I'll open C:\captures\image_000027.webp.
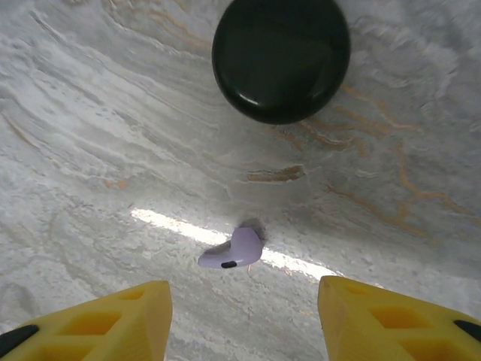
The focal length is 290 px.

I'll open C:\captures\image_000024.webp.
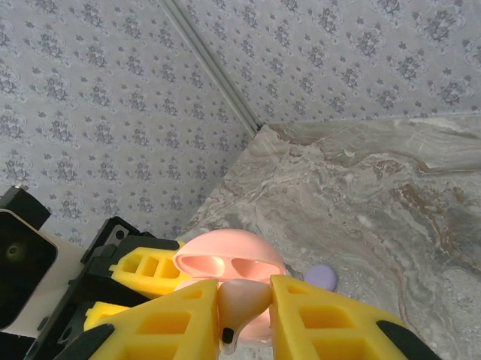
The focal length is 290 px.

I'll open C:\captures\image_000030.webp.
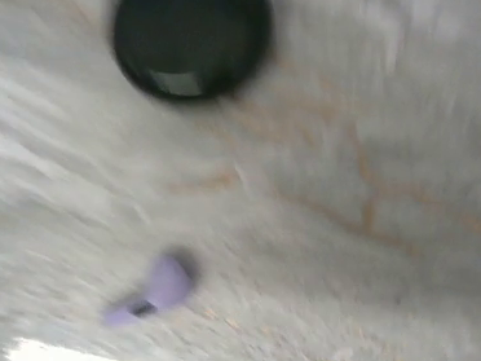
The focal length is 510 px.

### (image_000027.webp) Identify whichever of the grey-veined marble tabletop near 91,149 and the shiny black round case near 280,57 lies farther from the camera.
the grey-veined marble tabletop

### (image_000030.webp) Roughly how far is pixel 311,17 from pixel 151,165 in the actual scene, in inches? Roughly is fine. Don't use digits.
three inches

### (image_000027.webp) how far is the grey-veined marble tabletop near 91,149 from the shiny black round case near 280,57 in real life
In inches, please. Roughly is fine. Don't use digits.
four inches

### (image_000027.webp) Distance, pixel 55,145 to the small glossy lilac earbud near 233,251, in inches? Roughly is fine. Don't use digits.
four inches

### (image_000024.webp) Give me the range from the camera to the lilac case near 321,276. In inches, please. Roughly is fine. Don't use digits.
seventeen inches

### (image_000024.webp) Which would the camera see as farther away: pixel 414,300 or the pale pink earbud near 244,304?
pixel 414,300

